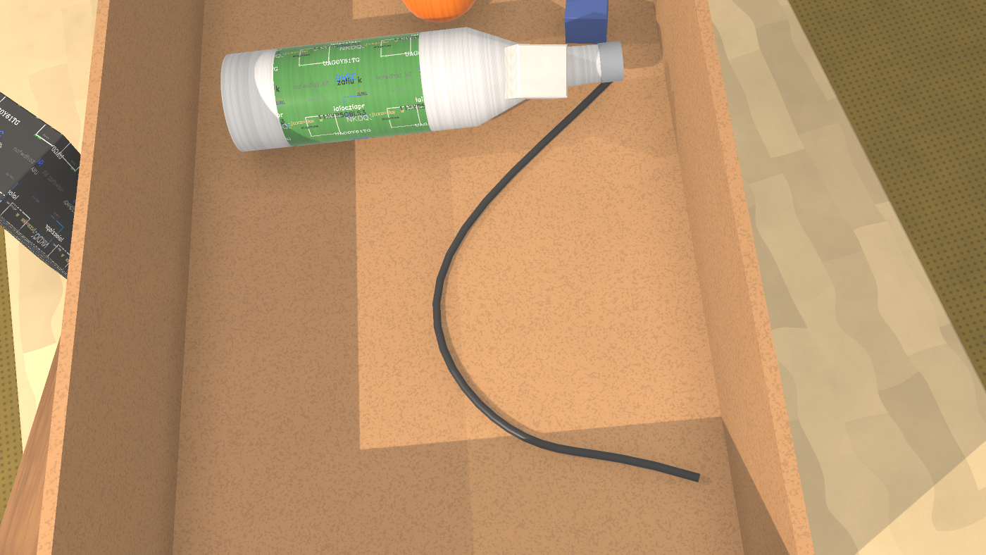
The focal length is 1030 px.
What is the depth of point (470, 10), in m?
0.870
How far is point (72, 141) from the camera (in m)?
0.858
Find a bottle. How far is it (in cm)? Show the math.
Pixel: (381, 86)
Edges: (222, 104), (505, 73)
Size in the image = √((505 - 222)² + (104 - 73)²) = 285 px
True size ≈ 21.2 cm
Distance from the camera = focal length × true size / size in the image = 1030 × 21.2 / 285 = 76.6 cm
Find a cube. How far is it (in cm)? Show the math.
Pixel: (536, 71)
Edges: (506, 71), (567, 71)
Size in the image = 567 - 506 = 61 px
True size ≈ 4.5 cm
Distance from the camera = focal length × true size / size in the image = 1030 × 4.5 / 61 = 76.0 cm
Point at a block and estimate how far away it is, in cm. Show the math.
Pixel: (586, 21)
Edges: (565, 21), (607, 21)
Size in the image = 607 - 565 = 42 px
True size ≈ 3.3 cm
Distance from the camera = focal length × true size / size in the image = 1030 × 3.3 / 42 = 80.9 cm
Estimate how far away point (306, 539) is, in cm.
70.1
